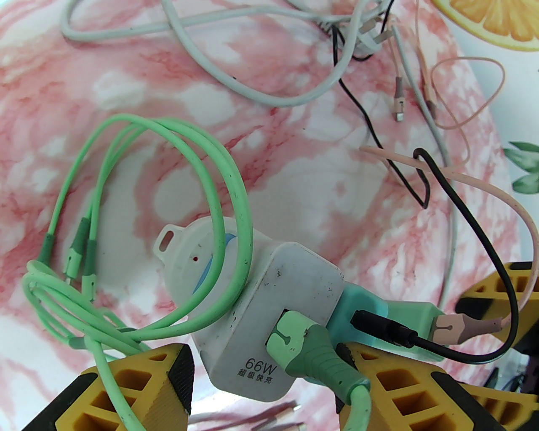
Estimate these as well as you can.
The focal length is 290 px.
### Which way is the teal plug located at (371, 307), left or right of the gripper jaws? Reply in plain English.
Right, I think.

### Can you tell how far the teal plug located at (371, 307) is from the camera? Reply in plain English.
That's 93 mm.

